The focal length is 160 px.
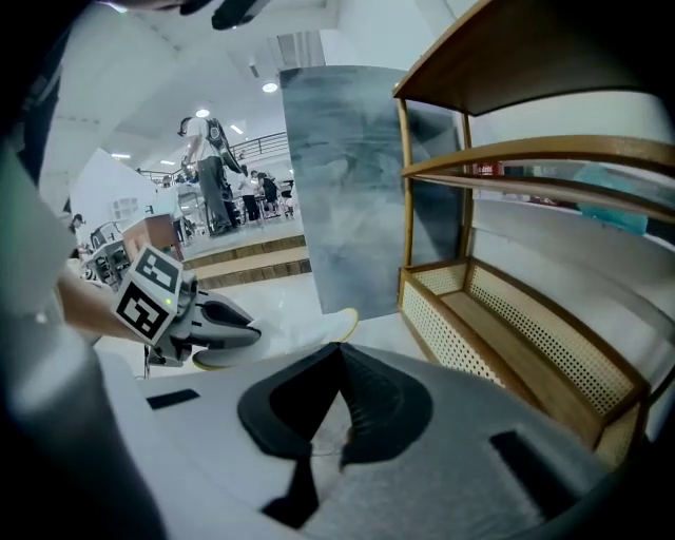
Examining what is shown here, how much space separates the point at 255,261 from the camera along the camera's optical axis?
1167mm

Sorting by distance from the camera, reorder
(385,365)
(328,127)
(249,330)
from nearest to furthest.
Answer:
(385,365) → (249,330) → (328,127)

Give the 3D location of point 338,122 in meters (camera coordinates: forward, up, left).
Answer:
(0.332, 0.364, 0.004)

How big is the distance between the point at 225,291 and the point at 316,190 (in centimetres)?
99.8

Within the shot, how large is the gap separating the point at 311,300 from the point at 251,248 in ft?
2.973

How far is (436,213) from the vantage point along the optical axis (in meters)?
0.451

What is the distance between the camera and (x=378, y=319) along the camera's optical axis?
558 mm

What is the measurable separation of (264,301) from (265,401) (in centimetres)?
84.7

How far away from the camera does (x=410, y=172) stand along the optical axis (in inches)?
12.27

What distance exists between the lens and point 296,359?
79 mm

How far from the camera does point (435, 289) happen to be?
1.652 feet

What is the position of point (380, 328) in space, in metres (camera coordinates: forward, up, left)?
(0.514, -0.227, -0.141)

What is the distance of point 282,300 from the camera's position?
0.775m

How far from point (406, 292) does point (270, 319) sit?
0.562m

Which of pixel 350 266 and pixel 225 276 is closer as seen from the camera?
pixel 350 266

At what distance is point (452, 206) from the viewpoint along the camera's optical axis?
0.449 metres

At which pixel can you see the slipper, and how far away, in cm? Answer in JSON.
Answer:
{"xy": [317, 330], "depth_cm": 25.1}

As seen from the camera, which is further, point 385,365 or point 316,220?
point 316,220
